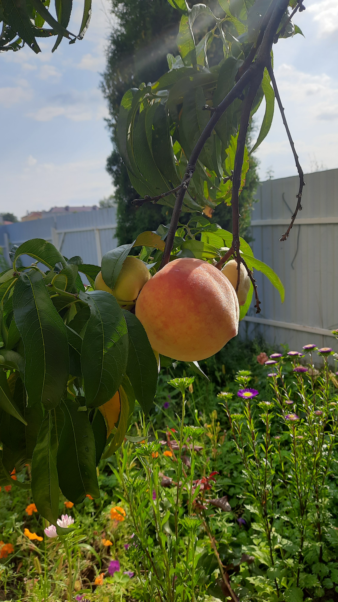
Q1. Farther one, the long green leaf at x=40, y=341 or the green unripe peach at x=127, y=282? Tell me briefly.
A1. Farther: the green unripe peach

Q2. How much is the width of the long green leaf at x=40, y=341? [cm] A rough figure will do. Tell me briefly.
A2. Approximately 3 cm.

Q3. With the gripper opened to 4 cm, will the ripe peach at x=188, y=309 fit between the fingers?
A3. No

